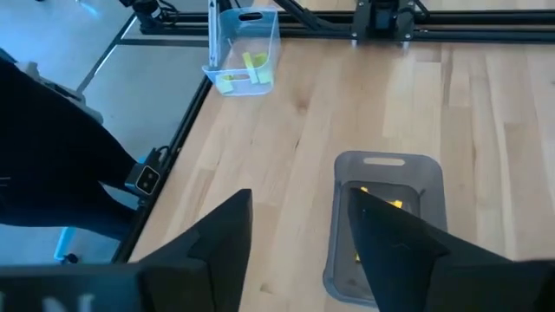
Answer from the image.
Operator: What's nearer the camera in this picture, pixel 526,81 or pixel 228,255?
Robot: pixel 228,255
Operator: depth of pixel 335,25 relative to pixel 171,198, how much more
I need it in millimetres.
Robot: 105
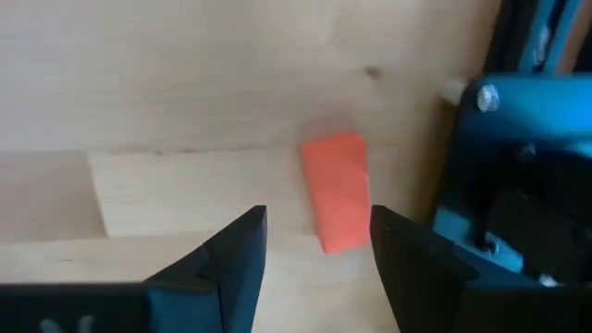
Operator: depth of pixel 172,252 relative to pixel 235,136, how much more
I need it in millimetres.
Robot: 22
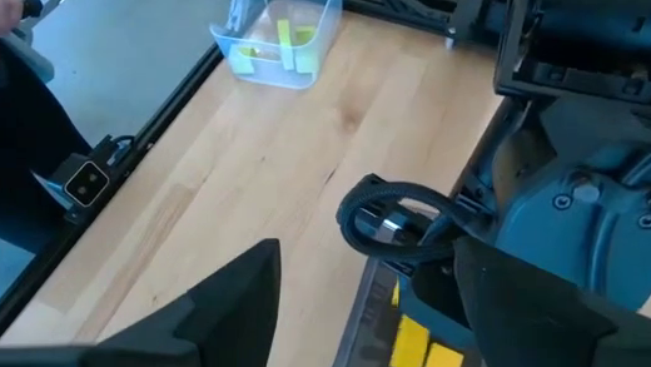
Operator: depth of pixel 337,21 relative to pixel 402,323, how much more
I need it in millimetres.
Robot: 216
